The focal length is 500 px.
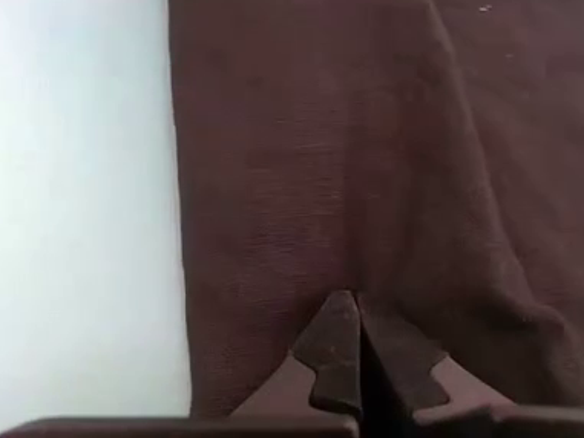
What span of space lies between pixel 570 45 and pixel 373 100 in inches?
2.89

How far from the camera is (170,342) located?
0.120 metres

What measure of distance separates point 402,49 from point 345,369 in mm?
107

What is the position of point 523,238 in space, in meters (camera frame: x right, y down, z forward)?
(0.061, 0.005, 0.130)

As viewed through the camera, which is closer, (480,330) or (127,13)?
(480,330)

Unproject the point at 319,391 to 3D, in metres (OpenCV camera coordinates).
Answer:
(0.004, 0.022, 0.063)

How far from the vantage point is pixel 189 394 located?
11.5cm

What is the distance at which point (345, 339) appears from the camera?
81 mm

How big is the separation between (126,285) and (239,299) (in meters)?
0.030

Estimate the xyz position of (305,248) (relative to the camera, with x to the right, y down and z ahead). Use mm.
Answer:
(3, 8, 124)

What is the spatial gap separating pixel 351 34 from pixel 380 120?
0.101 feet

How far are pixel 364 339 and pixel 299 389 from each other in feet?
0.071

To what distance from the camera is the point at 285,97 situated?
0.468 feet

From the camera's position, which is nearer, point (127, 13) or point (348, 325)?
point (348, 325)

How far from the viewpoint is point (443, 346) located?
0.116 metres

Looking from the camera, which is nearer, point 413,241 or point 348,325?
point 348,325

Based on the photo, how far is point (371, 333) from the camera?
0.083m

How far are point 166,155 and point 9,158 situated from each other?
0.140 ft

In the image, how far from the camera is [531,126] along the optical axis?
14.6cm

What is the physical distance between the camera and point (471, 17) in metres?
0.161

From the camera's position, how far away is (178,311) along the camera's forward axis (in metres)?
0.123
